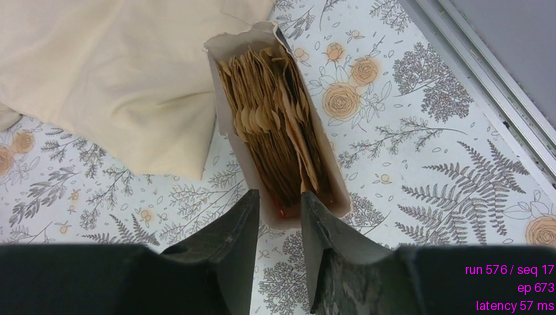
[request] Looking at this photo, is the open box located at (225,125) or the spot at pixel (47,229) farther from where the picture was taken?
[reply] the spot at pixel (47,229)
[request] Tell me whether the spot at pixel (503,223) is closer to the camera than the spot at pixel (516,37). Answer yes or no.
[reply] yes
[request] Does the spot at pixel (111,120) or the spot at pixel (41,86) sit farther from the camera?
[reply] the spot at pixel (41,86)
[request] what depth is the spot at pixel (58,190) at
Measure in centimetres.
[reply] 35.0 cm
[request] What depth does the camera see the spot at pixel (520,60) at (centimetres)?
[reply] 32.0 cm
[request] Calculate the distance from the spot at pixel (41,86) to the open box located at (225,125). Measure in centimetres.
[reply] 28.7 cm
